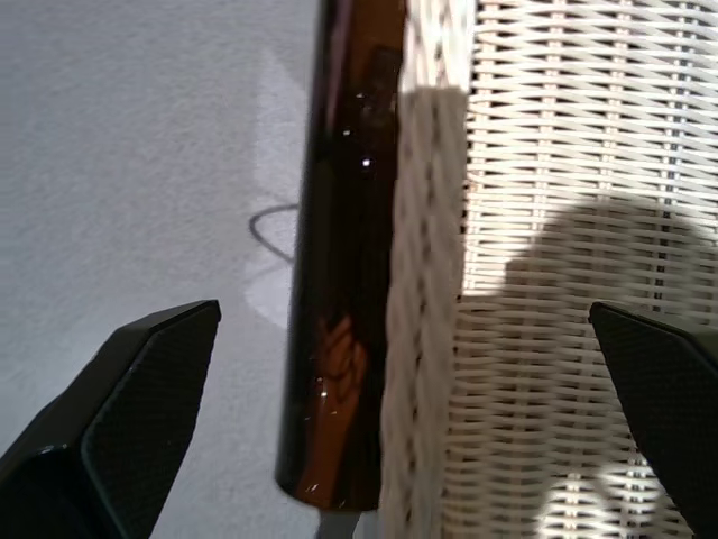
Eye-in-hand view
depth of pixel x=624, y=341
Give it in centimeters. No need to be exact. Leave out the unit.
9
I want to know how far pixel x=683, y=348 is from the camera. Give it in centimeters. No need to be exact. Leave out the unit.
7
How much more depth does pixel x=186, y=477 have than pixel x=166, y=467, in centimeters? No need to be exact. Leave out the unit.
44
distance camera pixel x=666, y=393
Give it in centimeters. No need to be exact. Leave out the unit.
8
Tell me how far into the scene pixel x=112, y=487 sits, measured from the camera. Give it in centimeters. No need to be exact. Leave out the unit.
7
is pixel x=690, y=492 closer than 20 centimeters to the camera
Yes.
